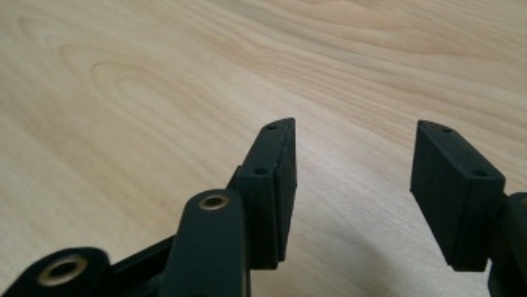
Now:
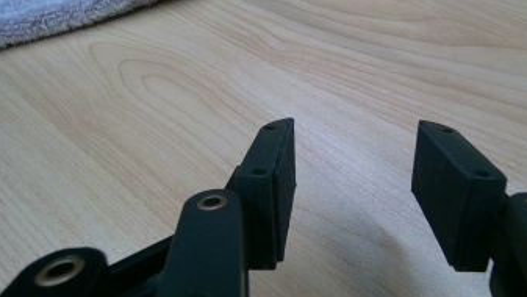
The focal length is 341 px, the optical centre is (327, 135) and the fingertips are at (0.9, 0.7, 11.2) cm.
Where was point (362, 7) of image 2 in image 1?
[335, 14]
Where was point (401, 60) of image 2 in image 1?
[372, 66]
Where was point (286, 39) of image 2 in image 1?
[262, 45]
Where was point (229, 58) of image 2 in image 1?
[204, 62]
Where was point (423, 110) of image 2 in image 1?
[392, 114]
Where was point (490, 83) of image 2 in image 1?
[454, 90]
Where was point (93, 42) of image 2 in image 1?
[63, 45]
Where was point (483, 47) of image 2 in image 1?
[449, 56]
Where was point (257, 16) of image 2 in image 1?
[232, 21]
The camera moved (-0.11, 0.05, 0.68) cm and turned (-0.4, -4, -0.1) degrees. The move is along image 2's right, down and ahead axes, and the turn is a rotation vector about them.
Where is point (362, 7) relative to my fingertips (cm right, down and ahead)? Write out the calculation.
In image 1: (335, 14)
Lens distortion: small
Without the rotation = (335, 14) rotated by (0.4, 4, 0.1) degrees = (359, 11)
Disparity in y = 11 − 7 = 4 px, too small to triangulate
Depth by eye ≈ 20.9 cm
Right of the camera = (x − centre x) × depth ÷ focal length = (362 − 327) × 20.9 ÷ 341 = 2.1 cm
Down from the camera = (y − centre y) × depth ÷ focal length = (7 − 135) × 20.9 ÷ 341 = -7.8 cm
From the fingertips = (right, down, depth) − fingertips = (2.1, -7.8, 20.9) − (0.9, 0.7, 11.2) = (1.2, -8.5, 9.7) cm
Between the fingers? no
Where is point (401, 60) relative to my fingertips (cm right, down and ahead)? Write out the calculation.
In image 1: (372, 66)
Lens distortion: small
Without the rotation = (372, 66) rotated by (0.4, 4, 0.1) degrees = (397, 63)
Disparity in x = 397 − 401 = -4 px, too small to triangulate
Depth by eye ≈ 17.9 cm
Right of the camera = (x − centre x) × depth ÷ focal length = (401 − 327) × 17.9 ÷ 341 = 3.9 cm
Down from the camera = (y − centre y) × depth ÷ focal length = (60 − 135) × 17.9 ÷ 341 = -3.9 cm
From the fingertips = (right, down, depth) − fingertips = (3.9, -3.9, 17.9) − (0.9, 0.7, 11.2) = (3.0, -4.6, 6.7) cm
Between the fingers? no
